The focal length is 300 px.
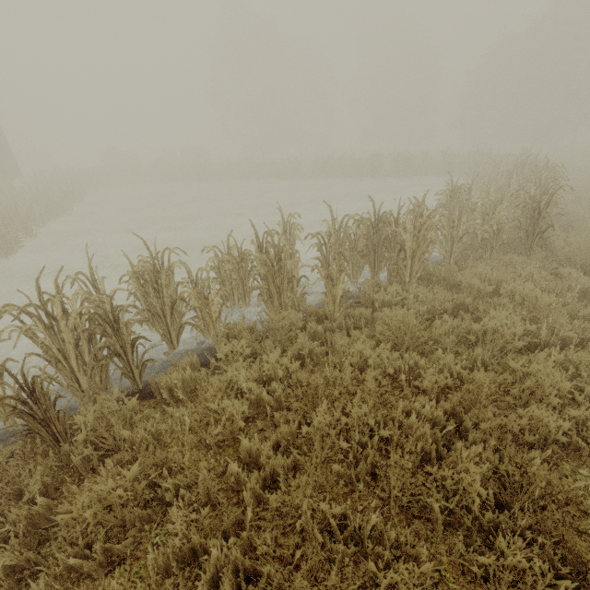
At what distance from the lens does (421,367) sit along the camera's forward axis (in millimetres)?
4156

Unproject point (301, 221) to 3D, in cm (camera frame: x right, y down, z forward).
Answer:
(35, -370, 1490)

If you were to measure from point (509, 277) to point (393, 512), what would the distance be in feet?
16.4

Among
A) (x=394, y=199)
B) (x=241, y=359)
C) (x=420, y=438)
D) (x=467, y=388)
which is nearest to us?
(x=420, y=438)

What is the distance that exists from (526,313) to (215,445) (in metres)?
4.94

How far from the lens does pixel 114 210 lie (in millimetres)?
19344

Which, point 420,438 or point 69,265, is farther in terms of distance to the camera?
point 69,265

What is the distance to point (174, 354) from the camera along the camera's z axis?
5.24 meters

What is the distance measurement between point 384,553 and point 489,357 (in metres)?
3.09

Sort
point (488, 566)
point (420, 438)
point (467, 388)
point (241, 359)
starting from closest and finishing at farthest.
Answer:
point (488, 566) → point (420, 438) → point (467, 388) → point (241, 359)

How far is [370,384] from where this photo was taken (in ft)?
11.0

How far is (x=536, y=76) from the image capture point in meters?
29.5

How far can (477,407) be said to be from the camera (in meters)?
3.48

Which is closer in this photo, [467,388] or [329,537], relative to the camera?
[329,537]

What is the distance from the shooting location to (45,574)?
7.55 feet

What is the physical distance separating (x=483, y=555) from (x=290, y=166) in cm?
2700

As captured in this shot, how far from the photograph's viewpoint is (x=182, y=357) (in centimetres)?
512

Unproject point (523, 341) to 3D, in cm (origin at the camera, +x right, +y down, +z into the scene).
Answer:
(349, 71, 451)

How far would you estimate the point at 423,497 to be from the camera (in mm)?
2703
